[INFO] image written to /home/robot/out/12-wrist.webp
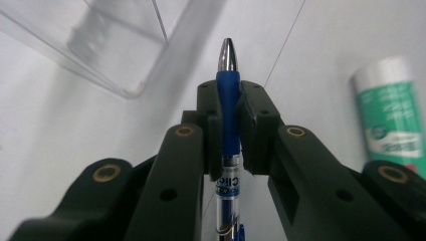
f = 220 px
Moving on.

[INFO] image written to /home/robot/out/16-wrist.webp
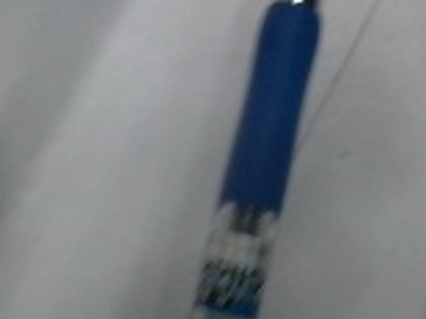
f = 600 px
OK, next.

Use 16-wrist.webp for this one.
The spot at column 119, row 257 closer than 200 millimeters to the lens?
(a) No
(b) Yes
b
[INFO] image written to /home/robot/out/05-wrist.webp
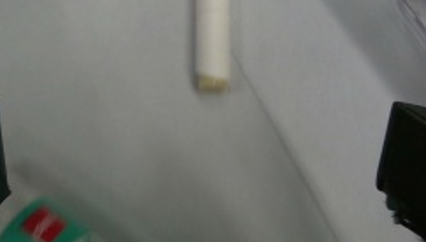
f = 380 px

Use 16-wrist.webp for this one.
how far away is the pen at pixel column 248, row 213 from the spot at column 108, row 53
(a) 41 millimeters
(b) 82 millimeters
a
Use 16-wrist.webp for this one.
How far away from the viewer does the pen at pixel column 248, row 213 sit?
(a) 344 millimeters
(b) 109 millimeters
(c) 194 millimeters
b
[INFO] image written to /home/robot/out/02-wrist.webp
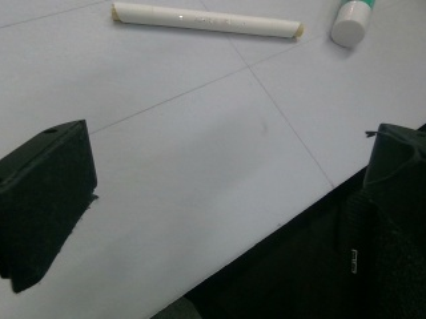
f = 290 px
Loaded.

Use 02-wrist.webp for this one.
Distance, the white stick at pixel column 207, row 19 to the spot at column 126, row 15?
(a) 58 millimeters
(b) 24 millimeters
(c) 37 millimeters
a
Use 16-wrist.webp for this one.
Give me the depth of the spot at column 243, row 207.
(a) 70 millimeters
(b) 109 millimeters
b
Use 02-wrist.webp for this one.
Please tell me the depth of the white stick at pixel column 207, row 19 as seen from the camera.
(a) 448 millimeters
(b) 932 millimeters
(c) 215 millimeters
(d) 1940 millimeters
c
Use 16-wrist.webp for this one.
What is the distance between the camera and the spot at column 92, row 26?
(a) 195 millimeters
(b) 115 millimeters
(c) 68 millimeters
b
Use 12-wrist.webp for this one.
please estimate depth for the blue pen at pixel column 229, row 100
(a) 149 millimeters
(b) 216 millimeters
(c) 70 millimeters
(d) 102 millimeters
d
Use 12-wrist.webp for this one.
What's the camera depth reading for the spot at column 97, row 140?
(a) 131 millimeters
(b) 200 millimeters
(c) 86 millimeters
a
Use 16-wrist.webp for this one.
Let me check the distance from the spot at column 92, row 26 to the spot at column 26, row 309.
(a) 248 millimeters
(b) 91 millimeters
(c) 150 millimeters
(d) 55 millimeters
d
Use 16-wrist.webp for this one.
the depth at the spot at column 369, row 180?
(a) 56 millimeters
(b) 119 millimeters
b
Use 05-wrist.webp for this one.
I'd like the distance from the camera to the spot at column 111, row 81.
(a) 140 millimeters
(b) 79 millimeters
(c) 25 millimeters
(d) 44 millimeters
a
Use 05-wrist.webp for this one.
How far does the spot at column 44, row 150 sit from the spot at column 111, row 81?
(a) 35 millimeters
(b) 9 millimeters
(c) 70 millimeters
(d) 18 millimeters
a
